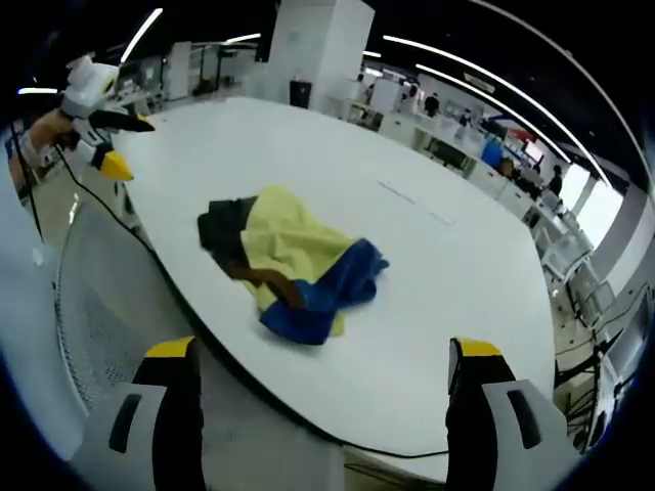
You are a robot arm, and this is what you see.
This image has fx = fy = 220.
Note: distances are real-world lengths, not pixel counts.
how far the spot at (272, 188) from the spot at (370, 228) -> roughly 22 centimeters
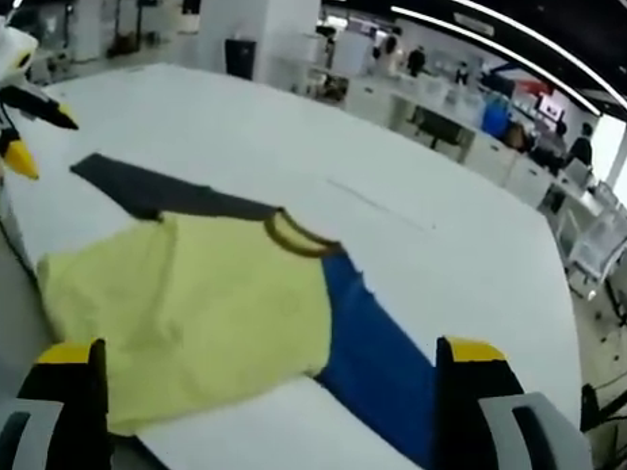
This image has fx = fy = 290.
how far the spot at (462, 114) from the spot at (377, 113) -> roughly 77 centimeters
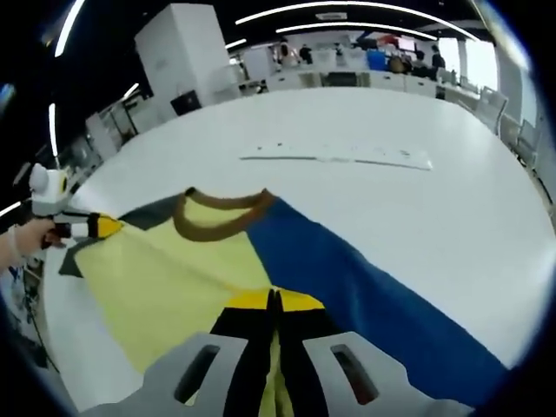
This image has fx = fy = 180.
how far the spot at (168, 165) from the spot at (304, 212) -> roughly 35 centimeters
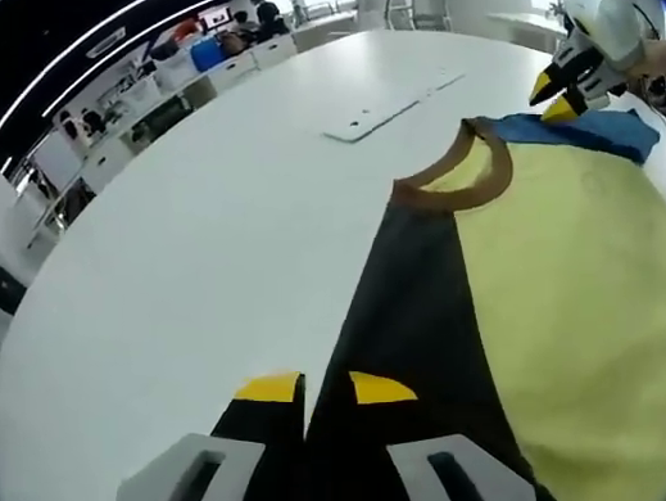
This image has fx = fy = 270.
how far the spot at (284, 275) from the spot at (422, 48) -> roughly 65 centimeters
